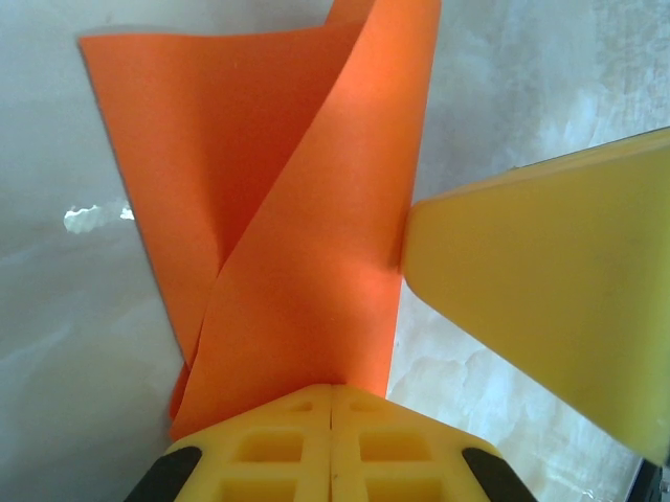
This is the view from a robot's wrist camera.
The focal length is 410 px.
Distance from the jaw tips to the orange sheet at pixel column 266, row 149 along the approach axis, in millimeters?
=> 8 mm ahead.
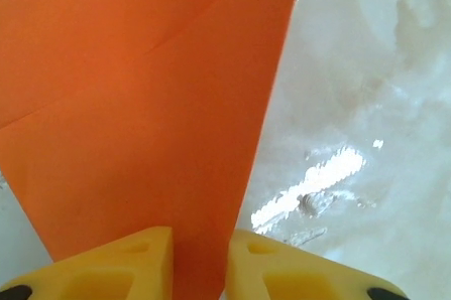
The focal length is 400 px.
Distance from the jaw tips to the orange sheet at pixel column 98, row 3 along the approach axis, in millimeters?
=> 30 mm ahead.
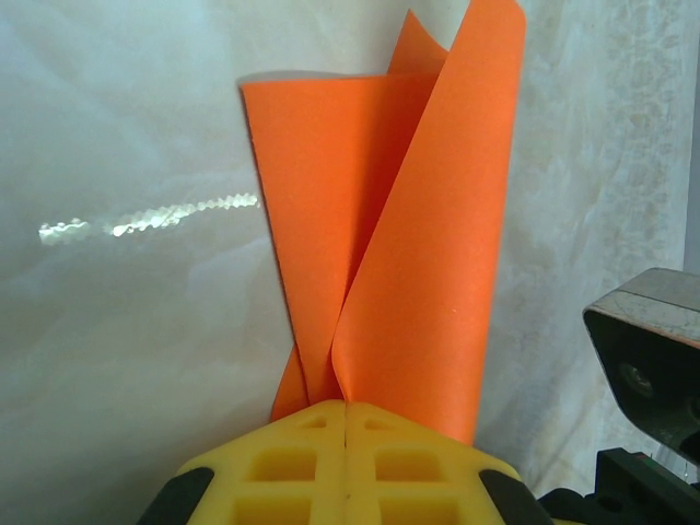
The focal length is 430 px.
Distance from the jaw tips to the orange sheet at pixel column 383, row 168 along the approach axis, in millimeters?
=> 24 mm ahead.
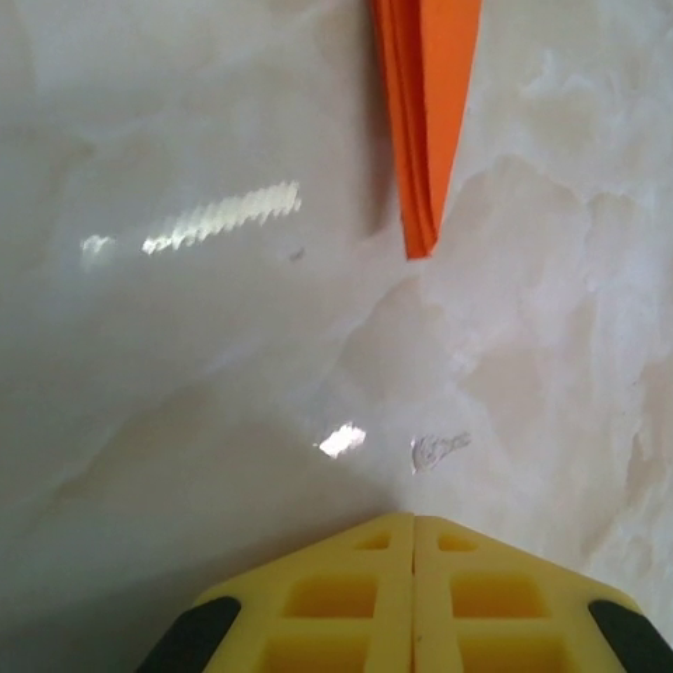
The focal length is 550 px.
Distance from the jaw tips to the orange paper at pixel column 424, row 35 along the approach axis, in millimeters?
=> 16 mm ahead.
